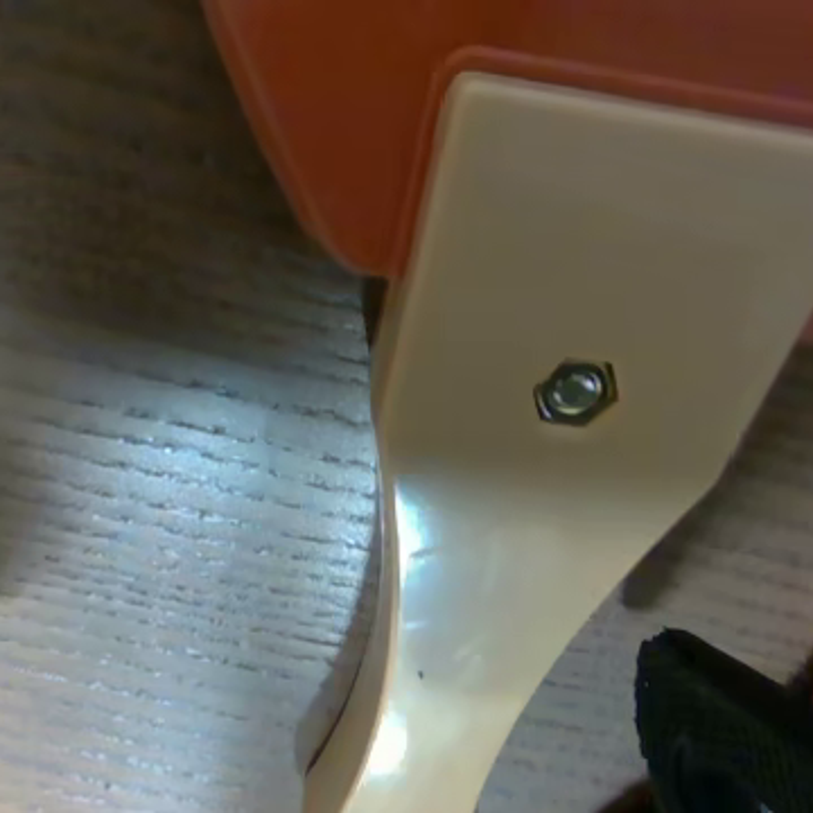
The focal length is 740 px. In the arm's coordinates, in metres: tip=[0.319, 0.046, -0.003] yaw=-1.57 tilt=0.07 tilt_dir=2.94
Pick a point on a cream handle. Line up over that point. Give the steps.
Cream handle: at (567, 497)
Going straight down, the gripper lands at: (299, 616)
Gap right in the picture ≈ 0.026 m
Gap up in the picture ≈ 0.035 m
Picture right, in the arm's axes = (cos(yaw), sin(yaw)) = (cos(-1.57), sin(-1.57)) = (0.001, -1.000)
Picture up, in the arm's axes = (-sin(yaw), cos(yaw)) = (1.000, 0.001)
Move = gap right × picture right + gap up × picture up = 0.026 × (0.001, -1.000) + 0.035 × (1.000, 0.001) = (0.035, -0.026) m
New position = tip + move = (0.319, 0.046) + (0.035, -0.026) = (0.354, 0.020) m
Distance to move = √(0.035² + (-0.026)²) = 0.044 m
Lined up to begin with (within 0.02 m)? 0.044 ≥ 0.02, so no
